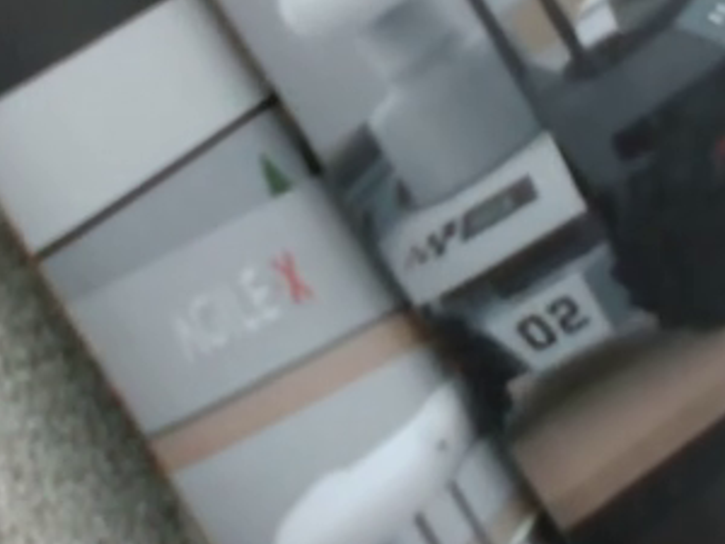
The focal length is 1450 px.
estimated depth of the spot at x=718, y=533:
0.100 m
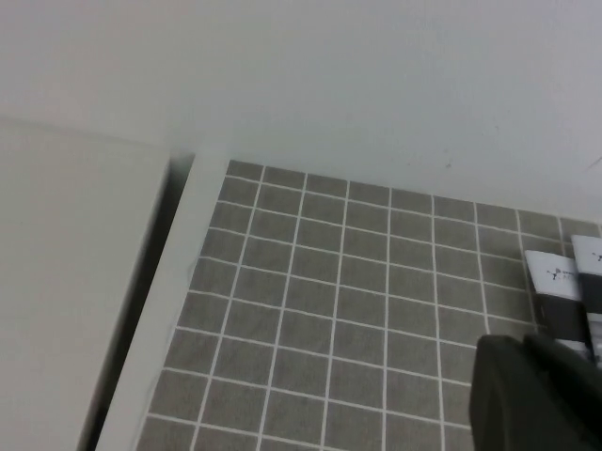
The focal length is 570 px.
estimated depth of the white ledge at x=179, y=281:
0.569 m
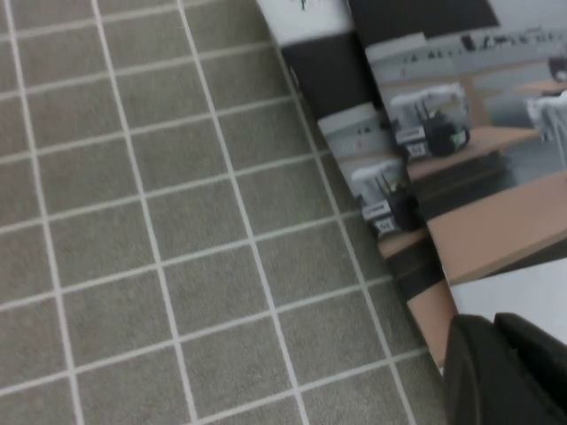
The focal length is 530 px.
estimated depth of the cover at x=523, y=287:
0.289 m
